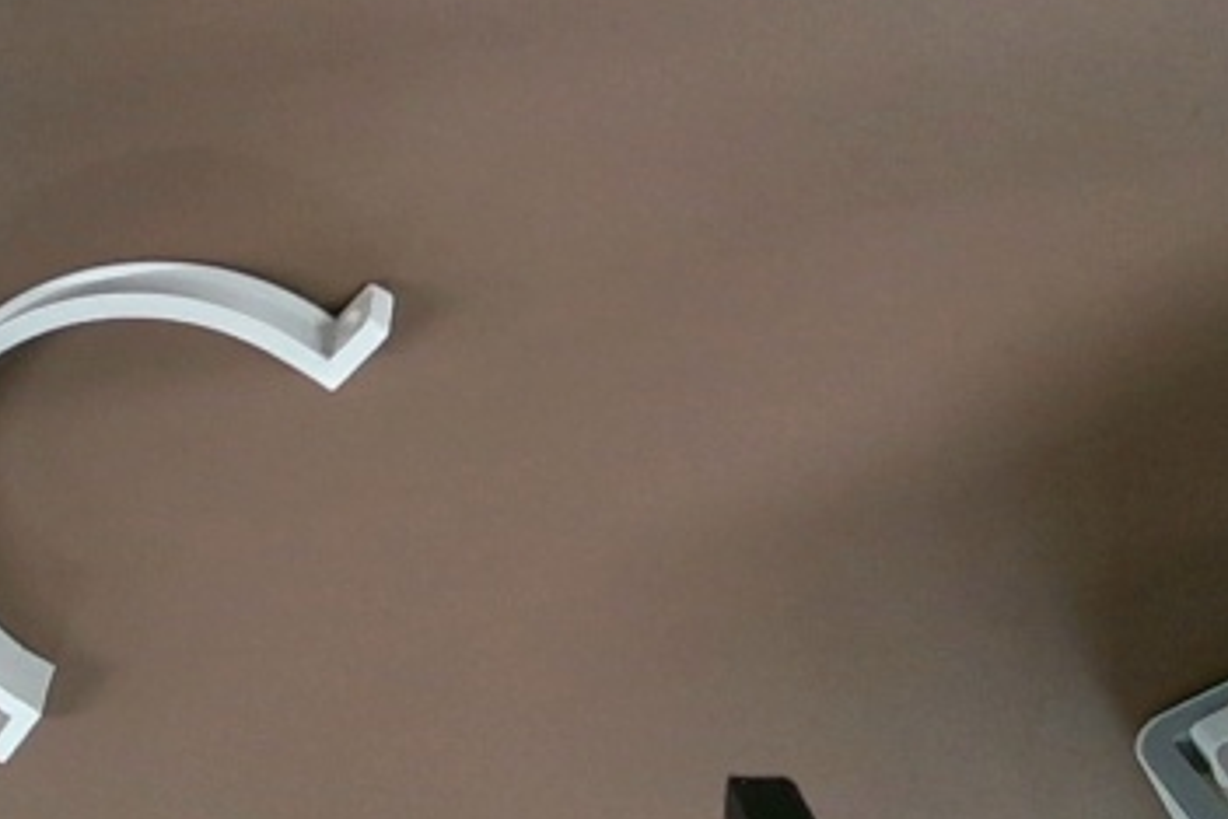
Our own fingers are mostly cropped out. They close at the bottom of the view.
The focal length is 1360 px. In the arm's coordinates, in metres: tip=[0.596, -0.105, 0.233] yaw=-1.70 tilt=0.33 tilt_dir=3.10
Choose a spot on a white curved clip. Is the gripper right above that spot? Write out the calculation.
White curved clip: at (190, 295)
Spot straight below the gripper: (352, 176)
Gap right in the picture ≈ -0.046 m
Gap up in the picture ≈ -0.028 m
Picture right, in the arm's axes = (cos(yaw), sin(yaw)) = (cos(-1.70), sin(-1.70)) = (-0.129, -0.992)
Picture up, in the arm's axes = (-sin(yaw), cos(yaw)) = (0.992, -0.129)
Move = gap right · picture right + gap up · picture up = -0.046 · (-0.129, -0.992) + (-0.028) · (0.992, -0.129) = (-0.022, 0.049) m
Target = tip + move = (0.596, -0.105) + (-0.022, 0.049) = (0.574, -0.056) m
Length of the move = √((-0.022)² + 0.049²) = 0.054 m
Lined up (within 0.02 m)? 0.054 ≥ 0.02, so no
